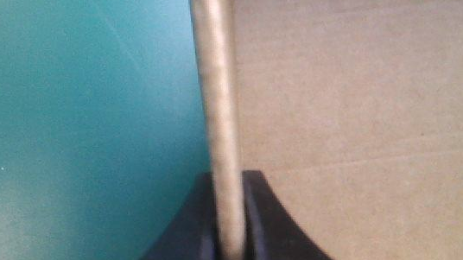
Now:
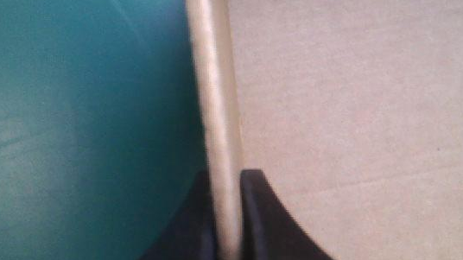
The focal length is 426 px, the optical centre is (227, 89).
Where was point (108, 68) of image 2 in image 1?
[125, 108]
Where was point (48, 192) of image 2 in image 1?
[77, 192]
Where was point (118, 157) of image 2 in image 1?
[127, 169]
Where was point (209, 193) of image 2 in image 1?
on the gripper
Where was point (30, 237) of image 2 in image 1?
[60, 226]
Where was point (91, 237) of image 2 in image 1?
[103, 227]
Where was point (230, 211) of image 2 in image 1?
moved
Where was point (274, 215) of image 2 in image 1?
on the gripper
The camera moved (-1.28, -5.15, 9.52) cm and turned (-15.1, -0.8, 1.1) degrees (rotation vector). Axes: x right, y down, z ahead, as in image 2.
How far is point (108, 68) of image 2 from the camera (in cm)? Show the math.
In image 1: (125, 108)
Lens distortion: small
Without the rotation = (125, 108) rotated by (15.1, 0.8, -1.1) degrees = (128, -4)
Shift in y = -4 − 68 = -72 px
Pixels from centre = -4 − 89 = -93 px
Depth = (focal length × move down − pixels from centre × move ahead) / shift = (426 × (-5.15) − (-93) × 9.52) / (-72) = (-2193.9 − (-885.36)) / (-72) = -1308.54 / (-72) = 18.2 cm
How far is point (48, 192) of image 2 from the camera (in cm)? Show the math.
In image 1: (77, 192)
Lens distortion: small
Without the rotation = (77, 192) rotated by (15.1, 0.8, -1.1) degrees = (89, 80)
Shift in y = 80 − 192 = -112 px
Pixels from centre = 80 − 89 = -9 px
Depth = (focal length × move down − pixels from centre × move ahead) / shift = (426 × (-5.15) − (-9) × 9.52) / (-112) = (-2193.9 − (-85.68)) / (-112) = -2108.22 / (-112) = 18.8 cm
